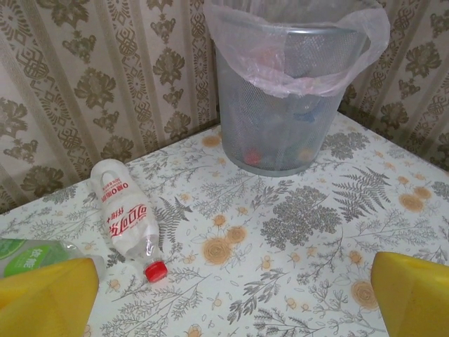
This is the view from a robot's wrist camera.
Would the claim 'the white bottle at x=126, y=221 sits to the left of the green-labelled bottle at x=31, y=256 from the camera's view' be accurate?
a. no
b. yes
Answer: a
Which way do you tap the green-labelled bottle at x=31, y=256, right or left in this view, to close the gap between it and the white bottle at x=126, y=221?
a. right
b. left
Answer: a
